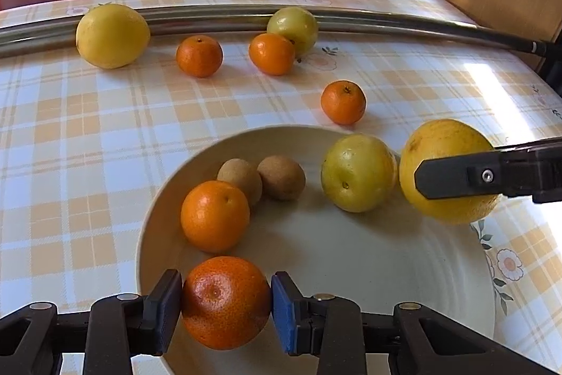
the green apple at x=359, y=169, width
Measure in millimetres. 46 mm
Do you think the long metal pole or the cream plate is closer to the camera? The cream plate
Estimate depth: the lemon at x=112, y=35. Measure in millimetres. 287 mm
